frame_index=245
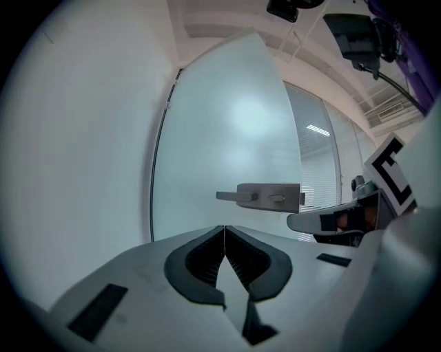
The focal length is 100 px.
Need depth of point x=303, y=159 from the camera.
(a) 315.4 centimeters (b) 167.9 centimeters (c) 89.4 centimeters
c
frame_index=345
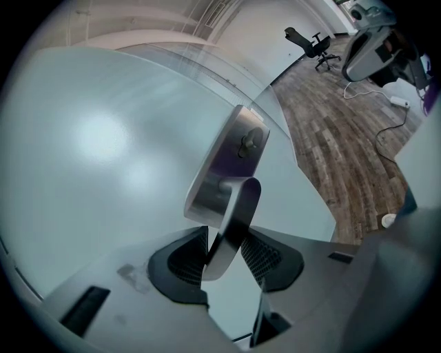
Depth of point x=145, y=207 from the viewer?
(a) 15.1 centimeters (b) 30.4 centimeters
b
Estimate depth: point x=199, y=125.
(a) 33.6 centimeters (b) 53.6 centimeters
b
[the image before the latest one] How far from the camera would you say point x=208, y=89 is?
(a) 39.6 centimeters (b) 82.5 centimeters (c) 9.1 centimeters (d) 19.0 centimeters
b
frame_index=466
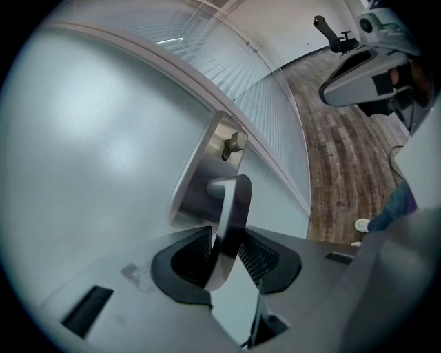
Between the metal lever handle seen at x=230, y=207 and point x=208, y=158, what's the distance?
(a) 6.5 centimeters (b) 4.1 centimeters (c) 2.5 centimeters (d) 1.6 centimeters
a
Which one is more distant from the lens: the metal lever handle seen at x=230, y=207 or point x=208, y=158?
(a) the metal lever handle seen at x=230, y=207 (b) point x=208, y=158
b
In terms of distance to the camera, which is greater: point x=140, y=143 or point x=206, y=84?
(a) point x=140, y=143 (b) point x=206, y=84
b
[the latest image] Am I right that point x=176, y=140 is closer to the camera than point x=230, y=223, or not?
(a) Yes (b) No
b
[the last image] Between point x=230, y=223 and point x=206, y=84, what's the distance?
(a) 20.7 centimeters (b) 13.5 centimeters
a
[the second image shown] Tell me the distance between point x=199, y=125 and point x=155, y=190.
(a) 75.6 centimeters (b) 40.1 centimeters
b
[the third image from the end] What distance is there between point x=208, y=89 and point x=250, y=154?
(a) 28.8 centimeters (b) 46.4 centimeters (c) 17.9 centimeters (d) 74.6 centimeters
d
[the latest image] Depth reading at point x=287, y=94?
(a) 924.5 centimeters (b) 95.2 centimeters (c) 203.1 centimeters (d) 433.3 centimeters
b
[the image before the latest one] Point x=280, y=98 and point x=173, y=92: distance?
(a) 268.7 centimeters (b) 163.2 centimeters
a
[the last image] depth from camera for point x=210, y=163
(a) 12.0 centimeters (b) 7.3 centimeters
a
